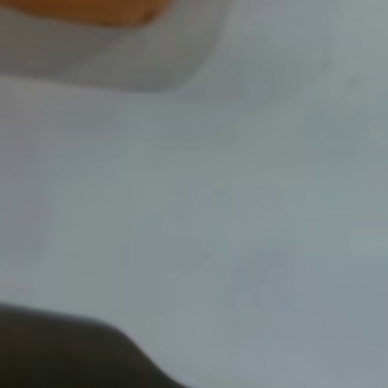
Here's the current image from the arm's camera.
What's the camera-distance offset of pixel (70, 367) beyond pixel (230, 151) (cm)? No need to be exact. About 84 centimetres
the depth at pixel (296, 51) (cm)? No need to be exact. About 47 centimetres
Are the camera and pixel (277, 39) separated by more than 30 centimetres? Write 1 for yes and 0 for no. 1
